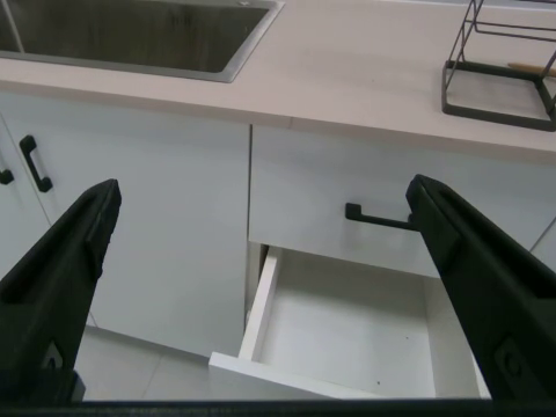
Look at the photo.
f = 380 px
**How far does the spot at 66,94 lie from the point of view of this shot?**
46.1 cm

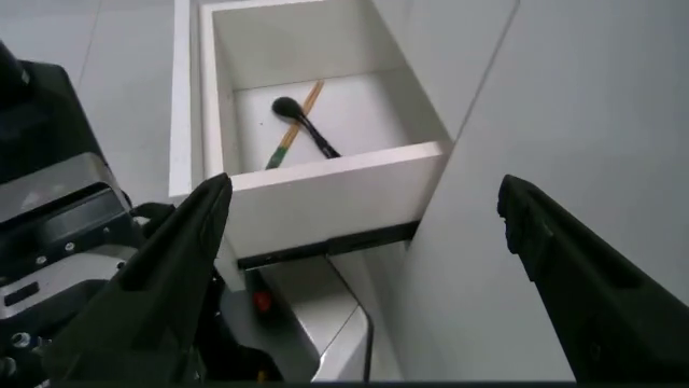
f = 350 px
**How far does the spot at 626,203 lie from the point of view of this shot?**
14.9 cm

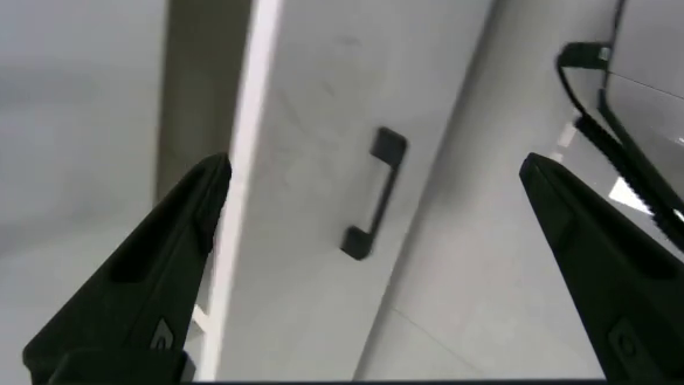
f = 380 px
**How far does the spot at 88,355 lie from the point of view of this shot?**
6.3 cm

